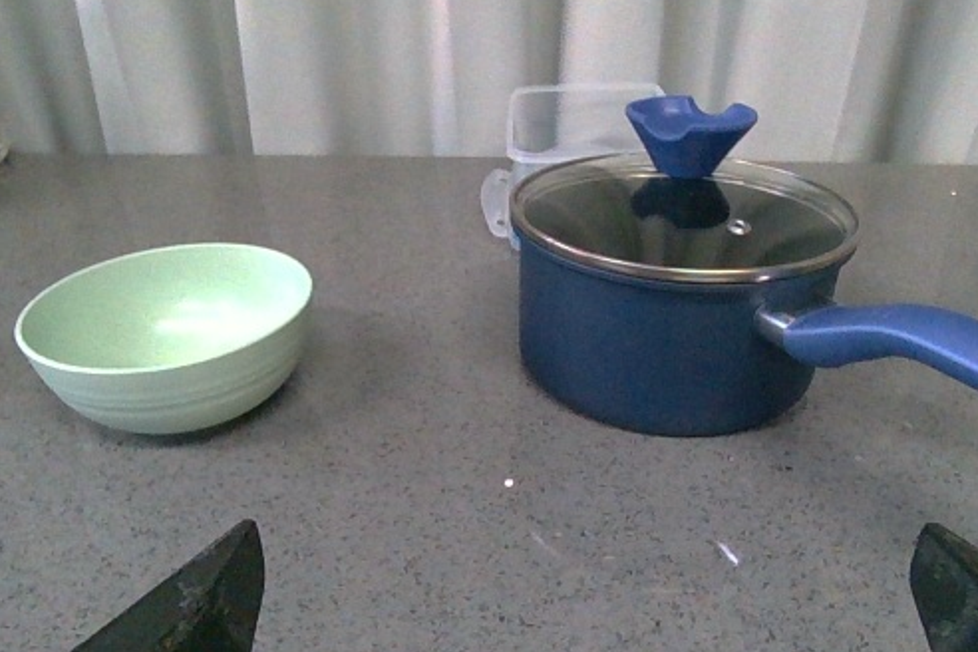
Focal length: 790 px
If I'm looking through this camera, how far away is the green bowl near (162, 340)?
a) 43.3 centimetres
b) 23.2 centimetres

a)

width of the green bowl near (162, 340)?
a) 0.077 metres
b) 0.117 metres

b)

